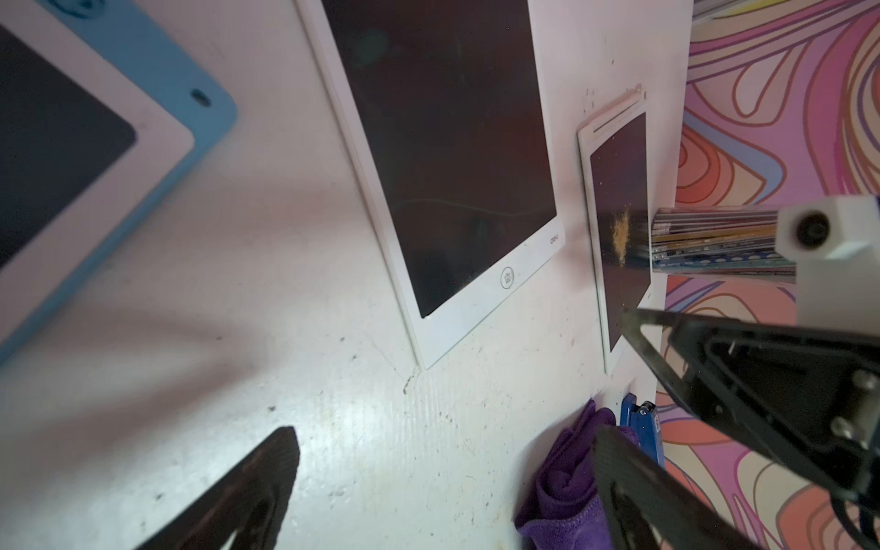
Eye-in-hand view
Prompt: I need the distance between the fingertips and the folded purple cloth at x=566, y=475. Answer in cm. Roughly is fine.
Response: 22 cm.

